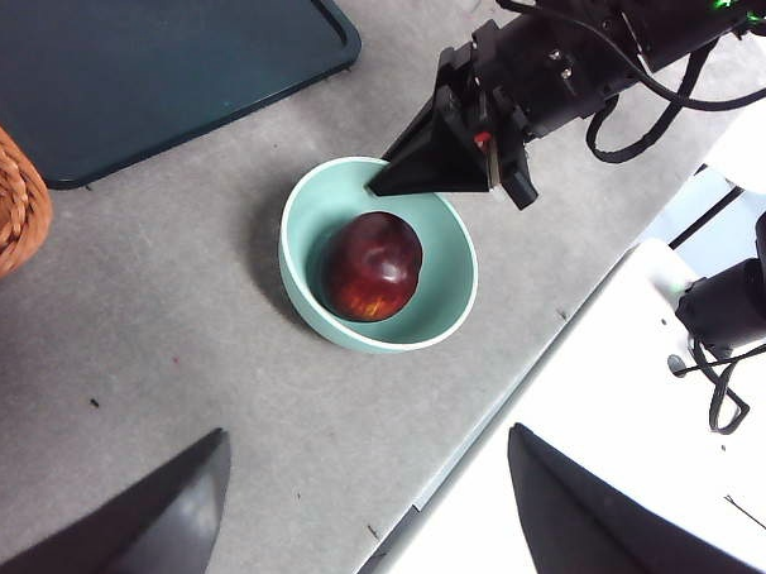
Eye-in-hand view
Question: How far should the end effector advance along its axis to be level with the plum located at <374, 266>? A rough figure will do.
Answer: Around 20cm to go.

